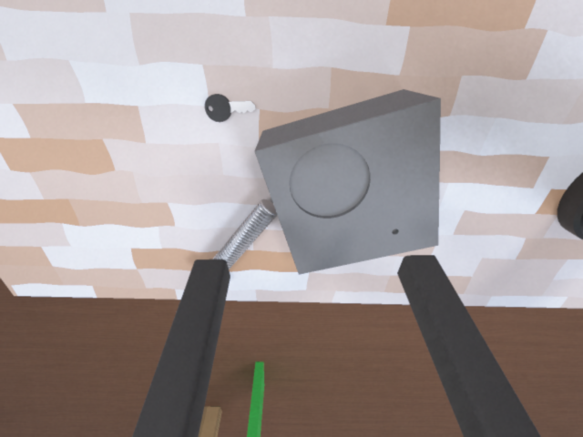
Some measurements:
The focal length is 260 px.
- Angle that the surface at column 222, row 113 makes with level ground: 0 degrees
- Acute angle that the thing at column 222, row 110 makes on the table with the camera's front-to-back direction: 82 degrees
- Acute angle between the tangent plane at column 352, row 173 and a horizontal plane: 0 degrees
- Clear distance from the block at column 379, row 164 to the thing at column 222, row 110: 1.6 centimetres
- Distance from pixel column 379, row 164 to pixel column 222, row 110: 12.3 centimetres
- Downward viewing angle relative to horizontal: 59 degrees
